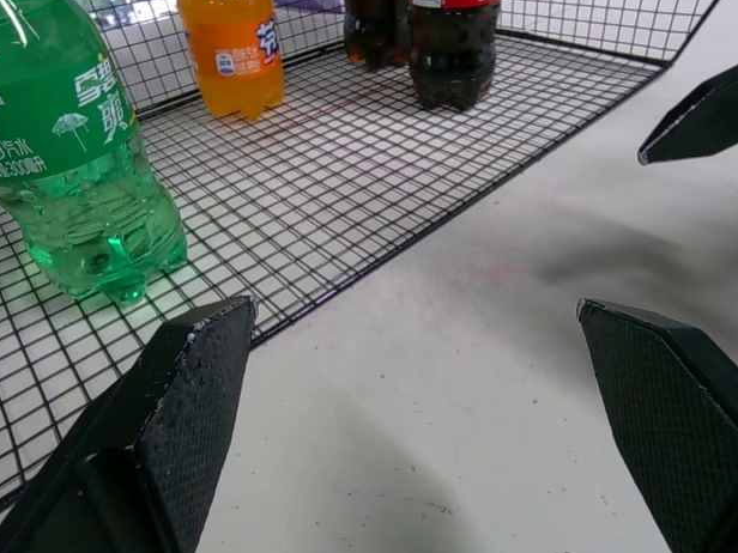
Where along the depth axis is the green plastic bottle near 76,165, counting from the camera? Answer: The camera sees the green plastic bottle near 76,165 at a depth of 6.4 in.
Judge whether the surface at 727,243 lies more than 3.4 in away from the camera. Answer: Yes.
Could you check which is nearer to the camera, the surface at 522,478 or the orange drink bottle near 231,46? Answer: Of the orange drink bottle near 231,46 and the surface at 522,478, the one nearer the lens is the surface at 522,478.
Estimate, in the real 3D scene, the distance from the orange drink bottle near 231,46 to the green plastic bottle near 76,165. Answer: A straight line from the orange drink bottle near 231,46 to the green plastic bottle near 76,165 would be 6.8 in long.
